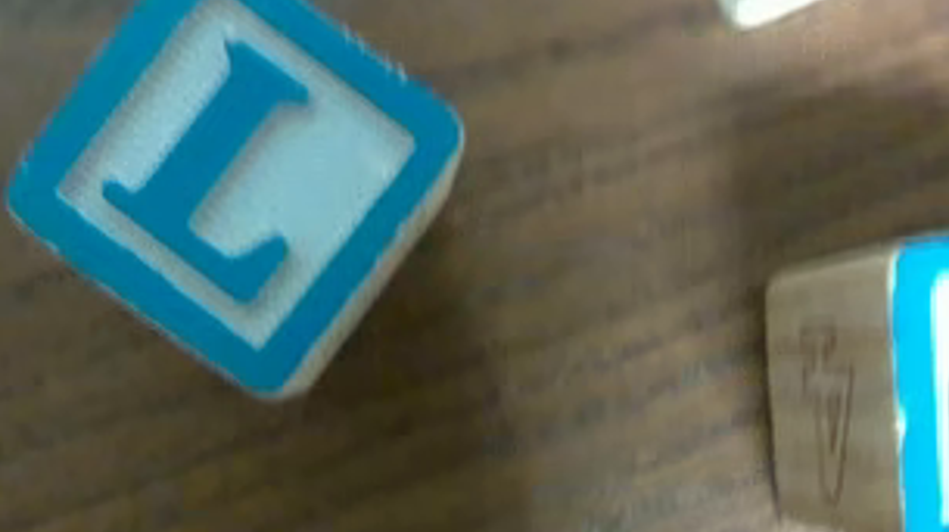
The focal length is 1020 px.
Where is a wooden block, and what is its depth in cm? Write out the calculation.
Pixel: (234, 175)
Edges: (136, 313), (342, 29)
Size in the image = √((342 − 136)² + (313 − 29)²) = 351 px
Actual size ≈ 3.0 cm
Depth = focal length × actual size / size in the image = 1020 × 3.0 / 351 = 8.7 cm
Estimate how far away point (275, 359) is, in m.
0.088
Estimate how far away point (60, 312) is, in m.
0.118
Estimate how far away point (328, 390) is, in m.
0.118
